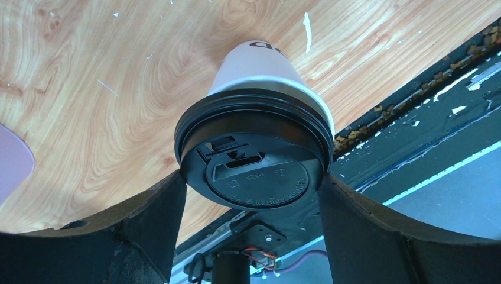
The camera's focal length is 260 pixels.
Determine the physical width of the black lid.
Around 8.3 centimetres
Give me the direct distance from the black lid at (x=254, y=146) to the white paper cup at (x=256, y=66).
Around 5.1 centimetres
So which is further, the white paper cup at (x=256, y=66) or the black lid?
The white paper cup
